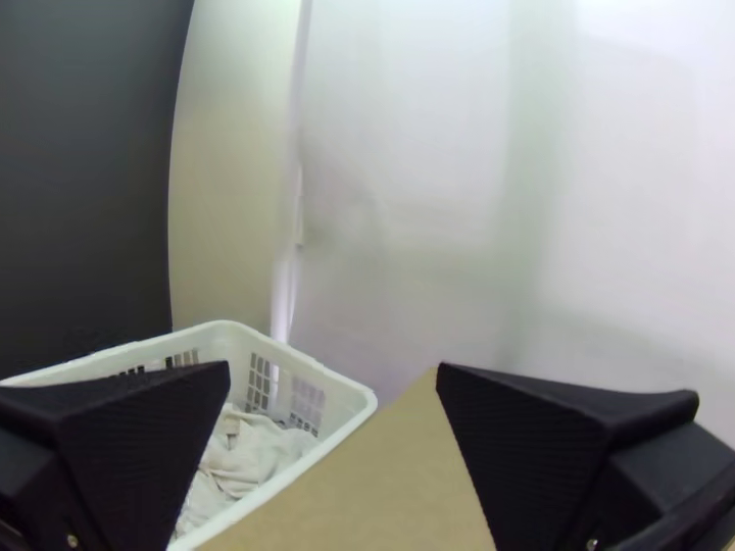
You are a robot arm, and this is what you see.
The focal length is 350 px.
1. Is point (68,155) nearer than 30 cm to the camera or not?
no
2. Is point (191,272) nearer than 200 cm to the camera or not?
yes
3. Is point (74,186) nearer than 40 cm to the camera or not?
no
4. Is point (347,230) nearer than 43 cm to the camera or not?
no
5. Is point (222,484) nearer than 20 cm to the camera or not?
no
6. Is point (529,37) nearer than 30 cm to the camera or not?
no
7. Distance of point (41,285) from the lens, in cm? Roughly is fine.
69 cm
